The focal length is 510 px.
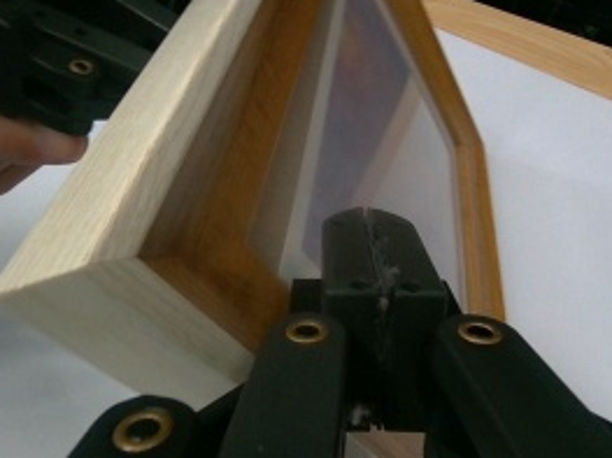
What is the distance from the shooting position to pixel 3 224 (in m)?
0.359

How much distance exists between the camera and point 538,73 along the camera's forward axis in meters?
0.394

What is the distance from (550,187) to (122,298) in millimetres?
300

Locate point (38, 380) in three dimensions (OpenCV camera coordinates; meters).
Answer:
(-0.141, 0.080, 0.268)

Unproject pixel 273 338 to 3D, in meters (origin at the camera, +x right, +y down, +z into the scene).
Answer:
(-0.005, 0.015, 0.072)

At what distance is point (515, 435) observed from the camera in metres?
0.052

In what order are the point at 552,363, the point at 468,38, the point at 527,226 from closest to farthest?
the point at 552,363, the point at 527,226, the point at 468,38

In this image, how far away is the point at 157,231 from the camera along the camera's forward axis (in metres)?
0.073

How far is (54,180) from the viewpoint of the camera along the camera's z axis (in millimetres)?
388

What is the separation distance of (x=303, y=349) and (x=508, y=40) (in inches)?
18.95

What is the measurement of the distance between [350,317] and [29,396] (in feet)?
0.808

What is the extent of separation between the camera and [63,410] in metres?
0.253

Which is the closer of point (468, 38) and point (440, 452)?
point (440, 452)

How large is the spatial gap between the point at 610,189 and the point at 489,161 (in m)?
0.073

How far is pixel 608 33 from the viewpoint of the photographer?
4.656 feet

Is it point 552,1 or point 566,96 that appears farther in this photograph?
point 552,1

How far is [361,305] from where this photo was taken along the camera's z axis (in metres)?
0.079

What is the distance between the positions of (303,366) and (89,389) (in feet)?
0.762

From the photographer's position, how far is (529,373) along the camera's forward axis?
0.203 feet

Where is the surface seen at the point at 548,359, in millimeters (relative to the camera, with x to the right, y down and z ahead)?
(113, 61, 234)

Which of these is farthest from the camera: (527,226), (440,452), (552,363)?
(527,226)

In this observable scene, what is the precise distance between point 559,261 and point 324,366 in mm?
245
